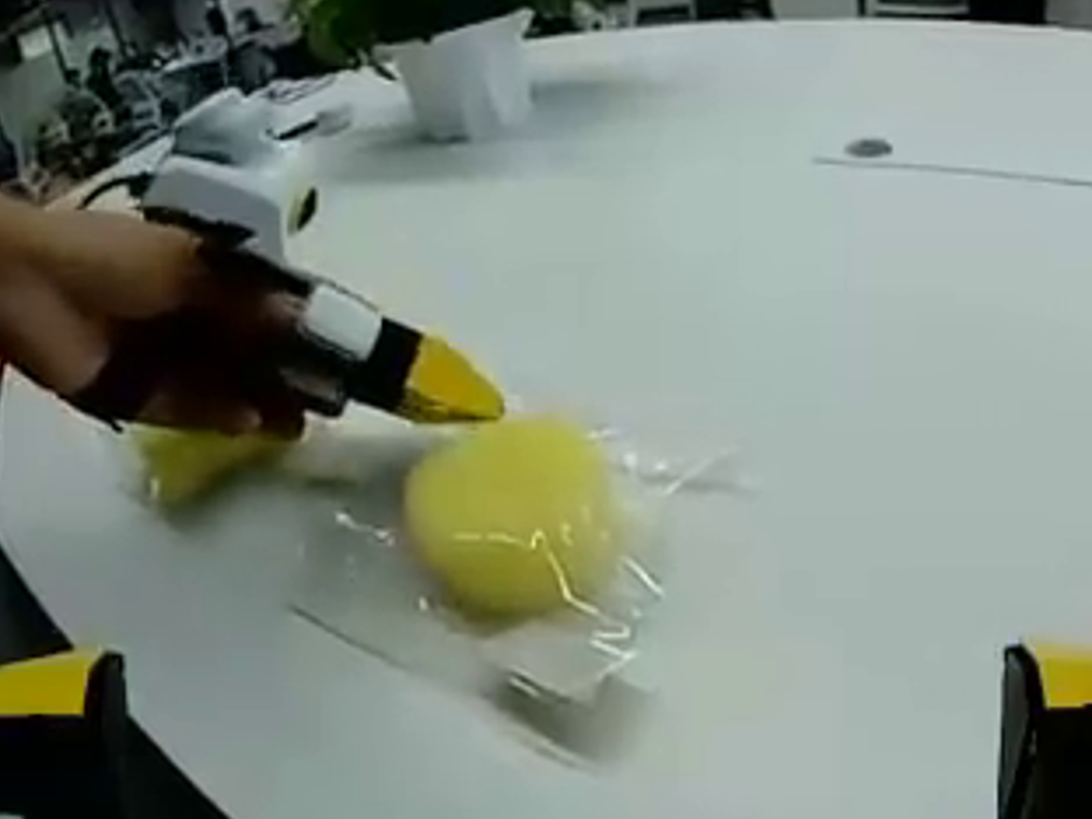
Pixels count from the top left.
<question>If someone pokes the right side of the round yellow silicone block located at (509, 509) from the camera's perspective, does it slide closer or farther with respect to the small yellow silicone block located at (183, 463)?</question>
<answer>closer</answer>
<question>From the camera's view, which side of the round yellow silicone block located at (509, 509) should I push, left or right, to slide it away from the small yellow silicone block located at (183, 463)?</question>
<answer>left</answer>
